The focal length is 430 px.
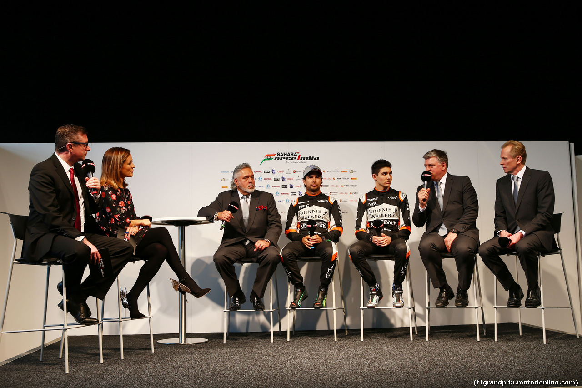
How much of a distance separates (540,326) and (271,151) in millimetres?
3179

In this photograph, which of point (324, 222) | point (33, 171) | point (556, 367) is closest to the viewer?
point (556, 367)

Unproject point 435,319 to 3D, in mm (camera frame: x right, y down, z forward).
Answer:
(1469, 1273, 4402)

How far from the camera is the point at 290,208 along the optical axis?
4.19 metres

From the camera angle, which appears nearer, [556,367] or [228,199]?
[556,367]

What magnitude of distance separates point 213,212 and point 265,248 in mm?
573

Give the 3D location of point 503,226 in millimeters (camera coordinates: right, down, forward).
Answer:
(1728, 267, 3537)

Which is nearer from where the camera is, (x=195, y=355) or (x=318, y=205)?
(x=195, y=355)

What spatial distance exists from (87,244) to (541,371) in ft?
8.51

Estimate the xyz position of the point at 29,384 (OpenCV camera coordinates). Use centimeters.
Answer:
(-131, 95, 217)

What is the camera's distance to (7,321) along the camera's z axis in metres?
3.90

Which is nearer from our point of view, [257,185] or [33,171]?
[33,171]

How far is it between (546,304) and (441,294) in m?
1.72

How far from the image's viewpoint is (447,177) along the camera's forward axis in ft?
12.6

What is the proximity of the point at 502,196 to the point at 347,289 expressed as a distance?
170cm

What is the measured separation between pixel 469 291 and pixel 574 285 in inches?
44.3

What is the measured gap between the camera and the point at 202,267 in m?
4.38

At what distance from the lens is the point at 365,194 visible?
414 centimetres

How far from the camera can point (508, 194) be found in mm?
3562

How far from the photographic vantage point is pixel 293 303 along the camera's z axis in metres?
3.62

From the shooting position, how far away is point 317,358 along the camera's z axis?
2.68m

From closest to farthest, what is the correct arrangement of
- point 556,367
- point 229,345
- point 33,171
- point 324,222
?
point 556,367 < point 33,171 < point 229,345 < point 324,222

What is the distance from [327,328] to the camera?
171 inches
